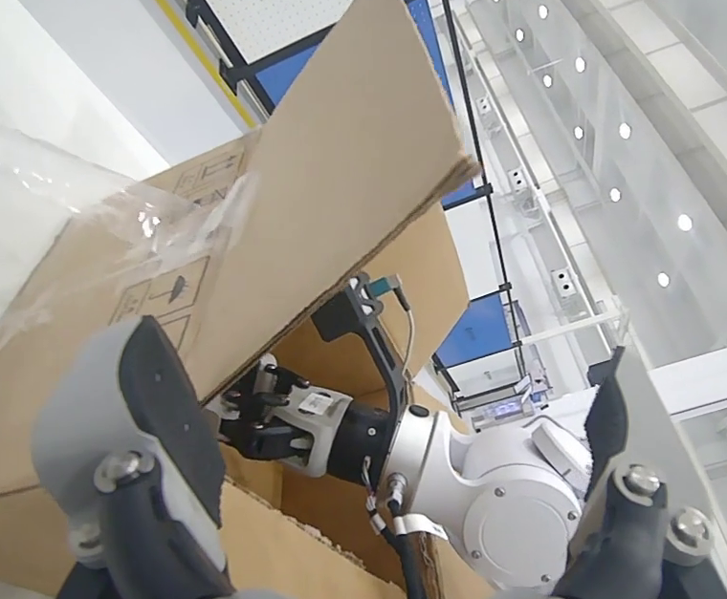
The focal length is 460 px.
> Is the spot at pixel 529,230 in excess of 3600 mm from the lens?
Yes
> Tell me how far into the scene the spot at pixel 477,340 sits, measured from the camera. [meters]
4.844 m
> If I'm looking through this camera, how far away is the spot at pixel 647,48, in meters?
6.116 m
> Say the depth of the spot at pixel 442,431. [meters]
0.296 m
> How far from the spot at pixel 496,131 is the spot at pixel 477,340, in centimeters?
420.7 cm
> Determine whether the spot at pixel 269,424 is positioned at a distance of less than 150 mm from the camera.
No
